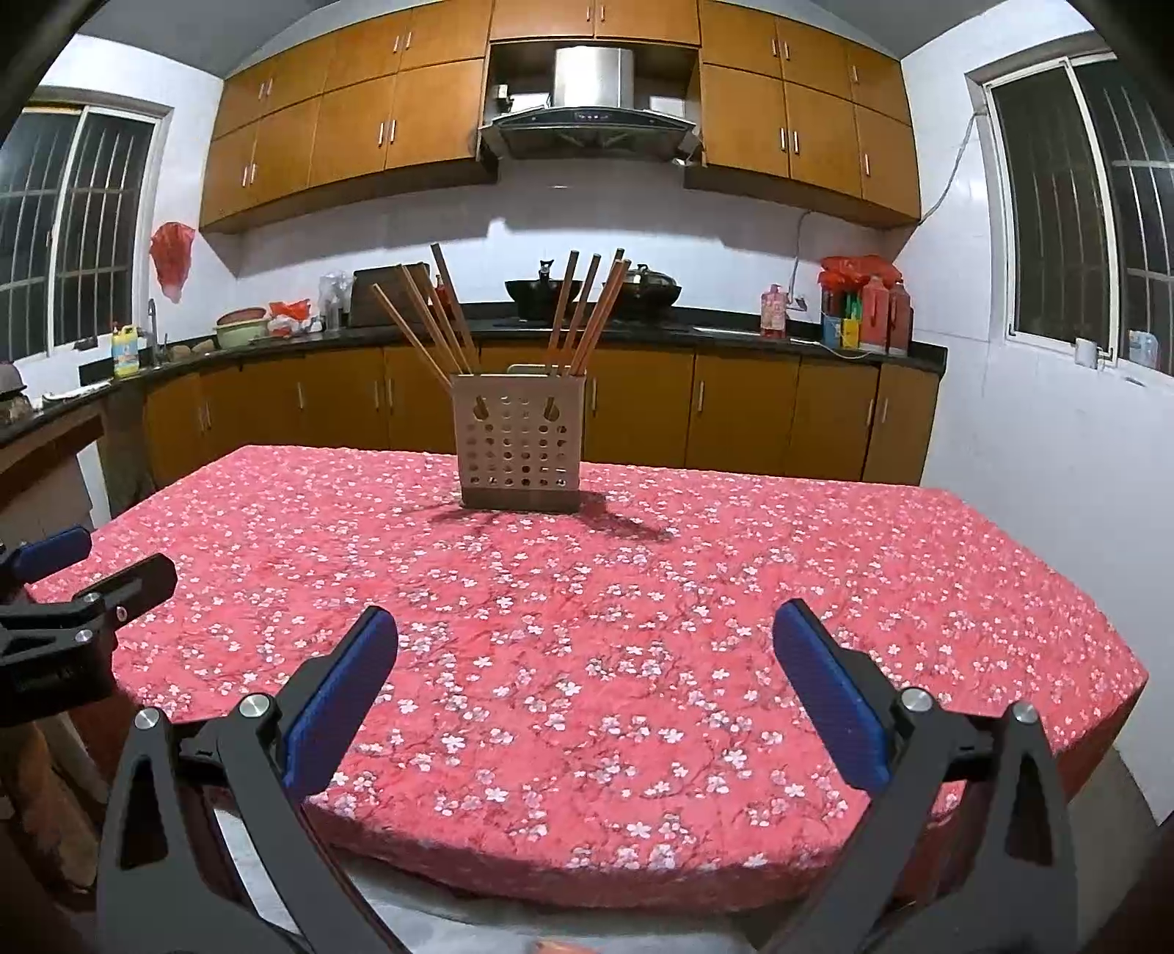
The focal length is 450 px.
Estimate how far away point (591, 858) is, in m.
0.144
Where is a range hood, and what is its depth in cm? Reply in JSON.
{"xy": [588, 117], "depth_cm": 131.4}
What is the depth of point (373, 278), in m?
1.874
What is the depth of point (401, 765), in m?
0.181
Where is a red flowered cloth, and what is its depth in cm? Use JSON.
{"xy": [588, 723], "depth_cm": 22.0}
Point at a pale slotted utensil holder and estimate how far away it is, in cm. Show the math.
Location: (519, 425)
Opposite edges: (456, 439), (581, 444)
Size in pixels = √((581 − 456)² + (444 − 439)²) = 125 px
Real size ≈ 12.6 cm
Depth = focal length × real size ÷ size in pixels = 450 × 12.6 ÷ 125 = 45.4 cm
